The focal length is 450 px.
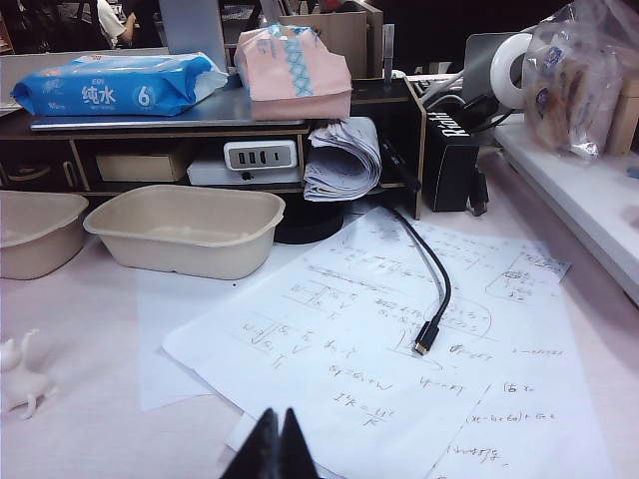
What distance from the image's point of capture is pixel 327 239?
1.582ft

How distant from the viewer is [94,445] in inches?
10.73

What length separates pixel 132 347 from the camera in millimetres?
347

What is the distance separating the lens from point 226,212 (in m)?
0.483

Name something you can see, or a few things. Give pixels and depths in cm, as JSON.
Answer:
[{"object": "white doll", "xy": [22, 374], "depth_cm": 30.2}]

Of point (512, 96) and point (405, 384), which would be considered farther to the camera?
point (512, 96)

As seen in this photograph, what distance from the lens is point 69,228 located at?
0.458 metres

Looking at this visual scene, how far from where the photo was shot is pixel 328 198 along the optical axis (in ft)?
1.523

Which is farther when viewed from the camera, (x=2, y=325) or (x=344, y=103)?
(x=344, y=103)

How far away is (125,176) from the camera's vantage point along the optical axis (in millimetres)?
528

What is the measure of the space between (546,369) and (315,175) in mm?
275

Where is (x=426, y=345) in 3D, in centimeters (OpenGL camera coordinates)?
(7.3, -7.8, -32.8)

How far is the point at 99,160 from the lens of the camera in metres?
0.517

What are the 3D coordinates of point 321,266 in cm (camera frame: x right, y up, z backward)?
(-0.3, -2.8, -43.4)

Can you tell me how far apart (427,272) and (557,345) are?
124 mm

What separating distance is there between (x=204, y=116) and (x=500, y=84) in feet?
1.164

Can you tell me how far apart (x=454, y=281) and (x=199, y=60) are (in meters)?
0.373

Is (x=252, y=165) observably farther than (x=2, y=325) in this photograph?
Yes
